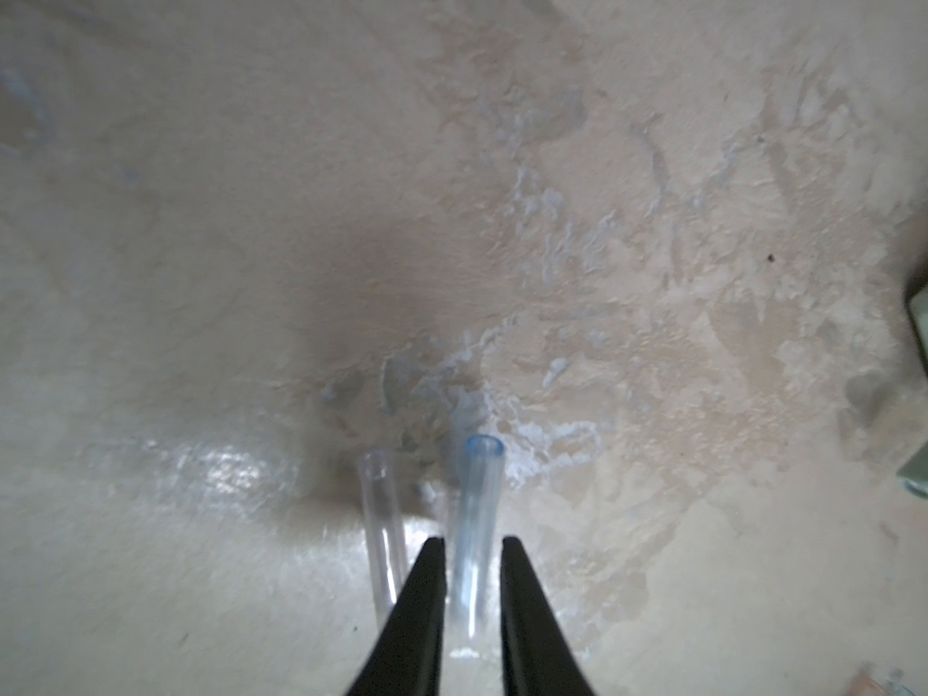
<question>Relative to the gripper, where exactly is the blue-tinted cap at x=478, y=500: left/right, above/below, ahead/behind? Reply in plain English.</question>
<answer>0 mm to the right, 3 mm up and 13 mm forward to reach the blue-tinted cap at x=478, y=500.</answer>
